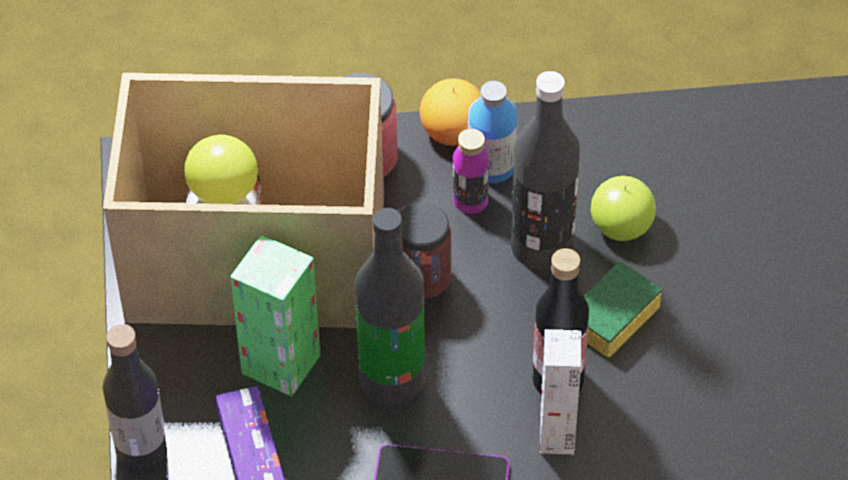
Q1. How far is the bottle @ [470, 173] from where the picture was taken?
a. 7.30 m
b. 4.65 m
c. 11.46 m
d. 2.96 m
A1. d

Q2. Is the bottle @ [470, 173]'s width bigger than 0.089 m?
a. No
b. Yes
A2. a

Q3. Does the sponge @ [619, 307] fit in 0.034 m of space side to side?
a. No
b. Yes
A3. a

Q4. How broad is the box @ [276, 315]?
a. 0.05 m
b. 0.09 m
A4. b

Q5. Can you tell how far the jar @ [428, 244] is from the camera?
a. 10.33 m
b. 2.86 m
c. 4.39 m
d. 6.74 m
A5. b

